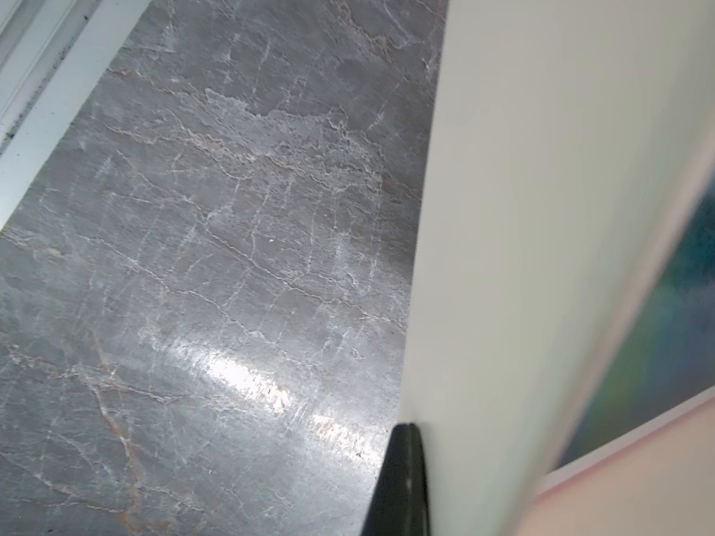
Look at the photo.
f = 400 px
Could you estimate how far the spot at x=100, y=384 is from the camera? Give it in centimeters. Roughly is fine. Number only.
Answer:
24
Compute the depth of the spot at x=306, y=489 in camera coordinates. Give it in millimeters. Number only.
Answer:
240
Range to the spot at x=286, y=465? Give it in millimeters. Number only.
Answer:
240
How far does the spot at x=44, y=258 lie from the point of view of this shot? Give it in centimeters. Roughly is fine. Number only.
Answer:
23
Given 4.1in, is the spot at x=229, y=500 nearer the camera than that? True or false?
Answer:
false
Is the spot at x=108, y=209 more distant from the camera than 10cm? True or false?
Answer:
true
